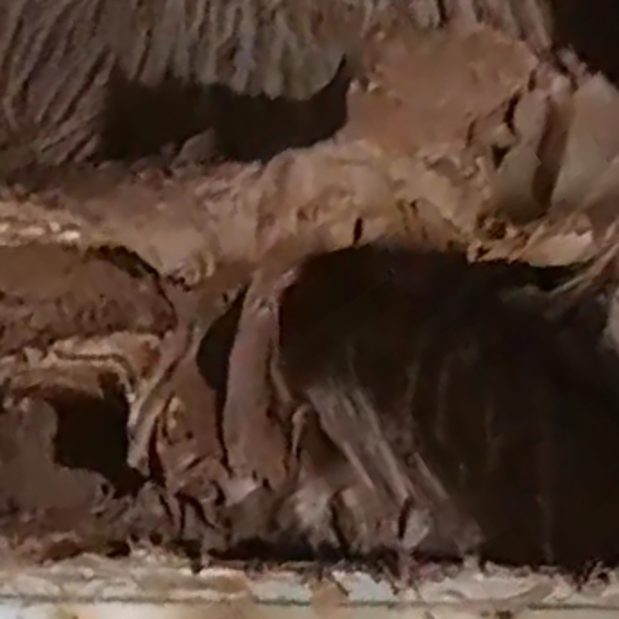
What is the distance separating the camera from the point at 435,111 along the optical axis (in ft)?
1.412

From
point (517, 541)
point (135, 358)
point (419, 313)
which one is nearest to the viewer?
point (135, 358)

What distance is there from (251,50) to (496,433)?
26.4cm

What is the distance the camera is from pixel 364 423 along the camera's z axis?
48.6 centimetres

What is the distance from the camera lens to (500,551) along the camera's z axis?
0.469 meters

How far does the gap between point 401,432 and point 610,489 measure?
0.339ft

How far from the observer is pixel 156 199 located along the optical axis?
0.420 m

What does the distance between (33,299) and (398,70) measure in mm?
178

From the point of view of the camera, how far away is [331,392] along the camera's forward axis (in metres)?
0.495

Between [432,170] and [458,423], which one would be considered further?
[458,423]

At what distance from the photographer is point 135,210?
0.416 m

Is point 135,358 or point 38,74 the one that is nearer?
point 135,358

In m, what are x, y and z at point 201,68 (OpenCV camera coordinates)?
(-0.062, -0.139, 0.594)

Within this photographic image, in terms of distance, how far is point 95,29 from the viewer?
602 millimetres

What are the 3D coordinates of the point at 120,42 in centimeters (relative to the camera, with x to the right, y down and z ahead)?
(-10.9, -15.5, 59.9)

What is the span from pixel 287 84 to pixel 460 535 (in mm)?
274

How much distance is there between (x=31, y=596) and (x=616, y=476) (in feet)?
0.879

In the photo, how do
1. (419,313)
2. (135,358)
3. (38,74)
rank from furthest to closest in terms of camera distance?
(38,74), (419,313), (135,358)

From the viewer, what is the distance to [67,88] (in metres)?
0.578

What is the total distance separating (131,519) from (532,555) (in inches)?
7.17

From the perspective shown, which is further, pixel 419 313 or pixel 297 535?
pixel 419 313

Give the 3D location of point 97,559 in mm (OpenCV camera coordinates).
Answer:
(-76, 90, 379)

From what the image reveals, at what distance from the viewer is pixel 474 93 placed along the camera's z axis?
0.433 meters
